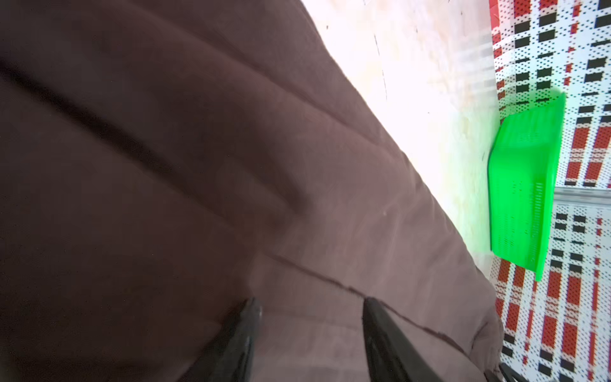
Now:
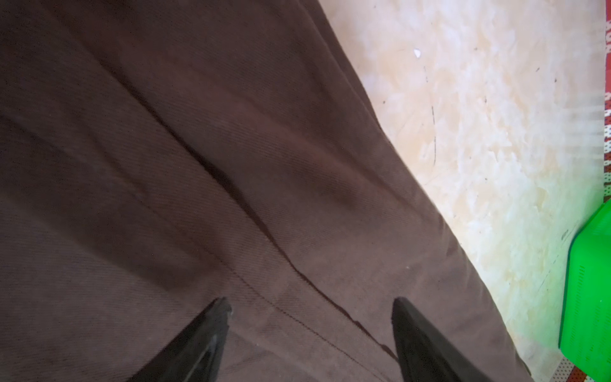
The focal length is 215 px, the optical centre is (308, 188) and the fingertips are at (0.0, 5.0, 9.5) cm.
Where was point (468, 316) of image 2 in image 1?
[438, 245]
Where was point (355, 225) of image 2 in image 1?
[331, 175]
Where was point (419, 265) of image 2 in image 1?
[394, 208]
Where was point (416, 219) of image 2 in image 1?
[386, 156]
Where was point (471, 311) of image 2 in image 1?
[440, 239]
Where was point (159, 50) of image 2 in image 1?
out of view
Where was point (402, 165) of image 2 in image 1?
[361, 100]
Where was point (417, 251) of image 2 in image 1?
[391, 192]
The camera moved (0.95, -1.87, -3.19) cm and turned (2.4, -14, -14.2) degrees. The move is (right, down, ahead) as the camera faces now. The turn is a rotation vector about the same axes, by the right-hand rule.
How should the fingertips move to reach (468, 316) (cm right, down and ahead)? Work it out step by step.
In image 1: (438, 245)
Lens distortion: small
With the camera's turn undone = (438, 245) rotated by (-2.4, 14, 14.2) degrees = (502, 312)
Disparity in x = 502 - 468 = 34 px
Pixels from centre = 502 - 308 = 194 px
Depth = (focal length * move right - pixels from centre * move ahead) / disparity = (215 * 0.95 - 194 * (-3.19)) / 34 = (204.25 - (-618.86)) / 34 = 823.11 / 34 = 24.2 cm
Right of the camera ≈ 18.0 cm
Down from the camera ≈ 13.5 cm
Offset = (right, down, depth) - fingertips = (18.0, 13.5, 24.2) - (0.0, 5.0, 9.5) = (18.0, 8.5, 14.7) cm
Between the fingers? no
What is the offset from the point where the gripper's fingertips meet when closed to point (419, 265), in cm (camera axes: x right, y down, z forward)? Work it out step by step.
In image 1: (394, 208)
Lens distortion: small
With the camera's turn undone = (394, 208) rotated by (-2.4, 14, 14.2) degrees = (453, 251)
Disparity in x = 453 - 419 = 34 px
Pixels from centre = 453 - 308 = 145 px
Depth = (focal length * move right - pixels from centre * move ahead) / disparity = (215 * 0.95 - 145 * (-3.19)) / 34 = (204.25 - (-462.55)) / 34 = 666.8 / 34 = 19.6 cm
Right of the camera ≈ 10.1 cm
Down from the camera ≈ 6.5 cm
Offset = (right, down, depth) - fingertips = (10.1, 6.5, 19.6) - (0.0, 5.0, 9.5) = (10.1, 1.5, 10.1) cm
Between the fingers? no
